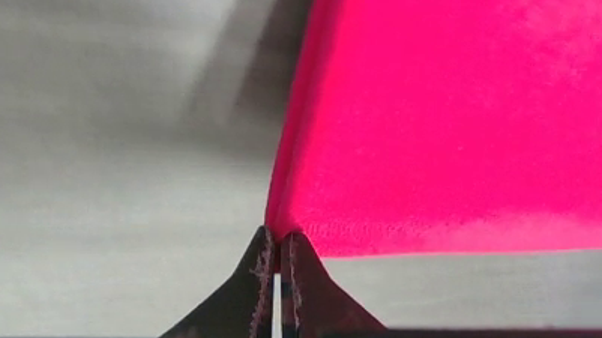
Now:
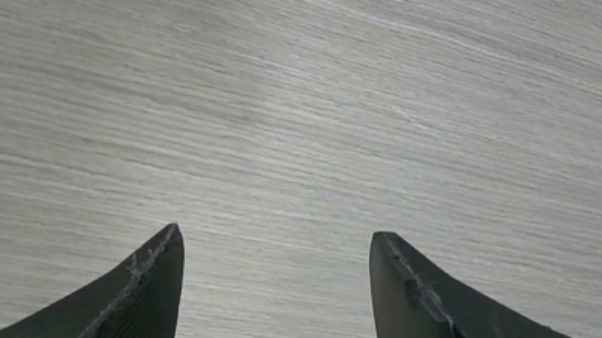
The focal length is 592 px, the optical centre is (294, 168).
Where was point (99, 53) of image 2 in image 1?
out of view
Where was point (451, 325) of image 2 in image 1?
on the gripper
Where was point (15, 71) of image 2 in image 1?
out of view
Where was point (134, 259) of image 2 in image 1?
on the gripper
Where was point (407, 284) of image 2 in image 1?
on the gripper
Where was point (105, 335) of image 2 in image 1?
on the gripper
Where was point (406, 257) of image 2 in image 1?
on the gripper
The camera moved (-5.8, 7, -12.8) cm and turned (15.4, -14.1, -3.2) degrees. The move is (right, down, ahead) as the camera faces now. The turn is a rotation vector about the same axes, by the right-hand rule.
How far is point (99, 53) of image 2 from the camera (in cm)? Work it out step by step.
In image 1: out of view, so can't triangulate
Estimated depth ≈ 24.9 cm
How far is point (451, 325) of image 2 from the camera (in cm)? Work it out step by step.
In image 1: it moves with the camera, so can't triangulate
Estimated depth ≈ 8.5 cm
